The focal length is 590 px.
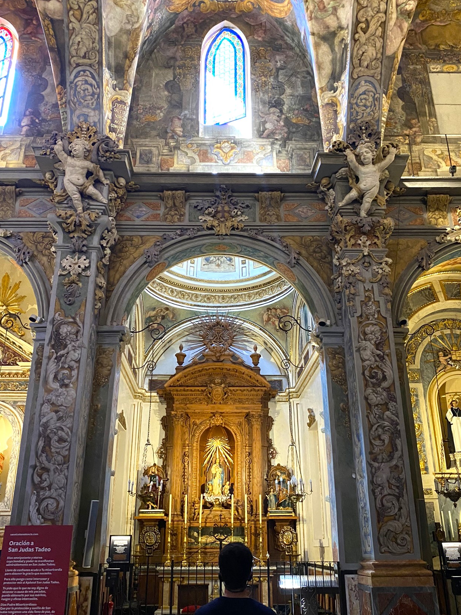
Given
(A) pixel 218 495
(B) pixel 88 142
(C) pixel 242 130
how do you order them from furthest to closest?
1. (A) pixel 218 495
2. (C) pixel 242 130
3. (B) pixel 88 142

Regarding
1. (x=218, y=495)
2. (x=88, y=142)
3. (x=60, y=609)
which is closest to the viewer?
(x=60, y=609)

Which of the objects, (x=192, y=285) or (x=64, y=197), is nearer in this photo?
(x=64, y=197)

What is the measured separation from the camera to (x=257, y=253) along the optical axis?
396 inches

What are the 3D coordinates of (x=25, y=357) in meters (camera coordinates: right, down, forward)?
(-4.86, 1.17, 14.06)

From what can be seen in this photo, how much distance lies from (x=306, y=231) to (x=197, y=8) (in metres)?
5.47

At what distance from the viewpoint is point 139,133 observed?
11.0m

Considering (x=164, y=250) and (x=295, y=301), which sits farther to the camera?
(x=295, y=301)

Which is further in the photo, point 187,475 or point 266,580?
point 187,475

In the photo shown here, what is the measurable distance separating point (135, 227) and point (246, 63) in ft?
14.9

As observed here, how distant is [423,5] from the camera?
11.6m

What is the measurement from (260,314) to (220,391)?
2.45m

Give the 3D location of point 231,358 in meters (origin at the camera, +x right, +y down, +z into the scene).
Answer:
(0.02, 1.46, 16.88)

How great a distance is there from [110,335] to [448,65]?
8539mm

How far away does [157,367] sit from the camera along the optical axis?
1716 centimetres

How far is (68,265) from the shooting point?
29.0ft

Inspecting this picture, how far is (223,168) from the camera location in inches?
420

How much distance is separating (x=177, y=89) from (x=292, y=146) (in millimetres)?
2616

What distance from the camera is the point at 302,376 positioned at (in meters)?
15.1

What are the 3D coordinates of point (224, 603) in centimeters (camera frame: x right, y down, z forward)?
(-3, 135, 270)

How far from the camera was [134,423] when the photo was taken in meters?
15.7

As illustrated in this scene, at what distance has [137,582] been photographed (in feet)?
29.2

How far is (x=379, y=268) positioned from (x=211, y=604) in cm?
692
